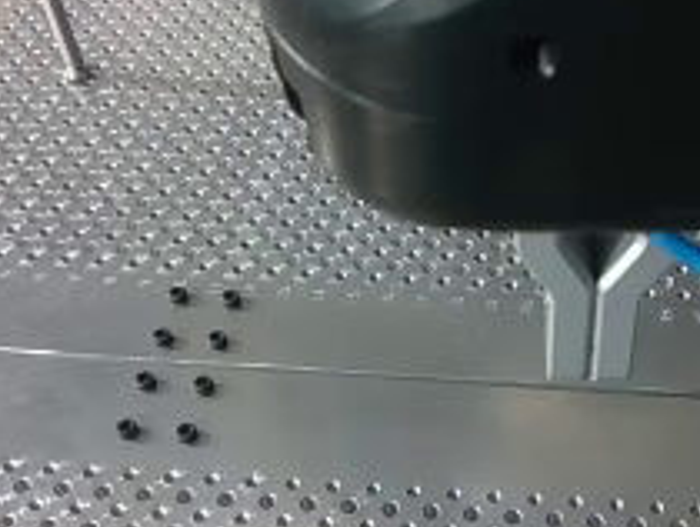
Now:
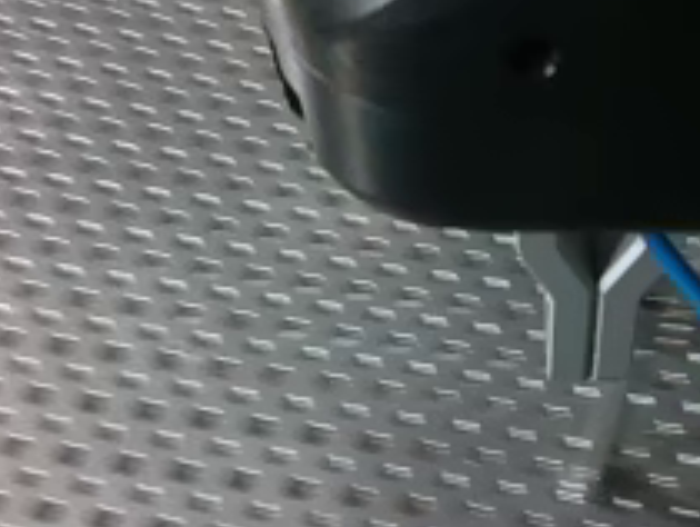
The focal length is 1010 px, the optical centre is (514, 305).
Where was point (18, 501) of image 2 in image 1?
out of view
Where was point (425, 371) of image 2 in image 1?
out of view
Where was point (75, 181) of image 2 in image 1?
out of view
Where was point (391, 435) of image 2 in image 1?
out of view
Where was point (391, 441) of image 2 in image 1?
out of view
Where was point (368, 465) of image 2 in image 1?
out of view
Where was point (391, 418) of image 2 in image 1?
out of view
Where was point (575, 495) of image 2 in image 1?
out of view
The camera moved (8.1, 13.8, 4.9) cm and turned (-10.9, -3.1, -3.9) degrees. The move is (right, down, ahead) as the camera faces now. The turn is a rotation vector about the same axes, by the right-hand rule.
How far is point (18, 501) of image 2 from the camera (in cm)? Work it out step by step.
Match in image 1: out of view, so can't triangulate
Depth by eye ≈ 34.0 cm
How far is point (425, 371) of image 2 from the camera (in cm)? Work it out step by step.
Match in image 1: out of view, so can't triangulate
Depth by eye ≈ 37.0 cm
